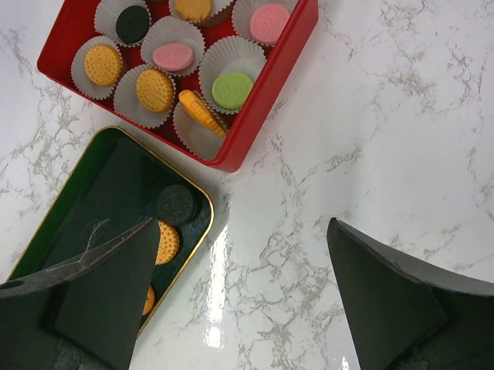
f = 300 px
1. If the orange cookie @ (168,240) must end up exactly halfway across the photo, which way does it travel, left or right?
Right.
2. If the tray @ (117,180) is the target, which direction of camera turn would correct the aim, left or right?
Left.
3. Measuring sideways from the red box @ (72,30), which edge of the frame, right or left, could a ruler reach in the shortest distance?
Left.
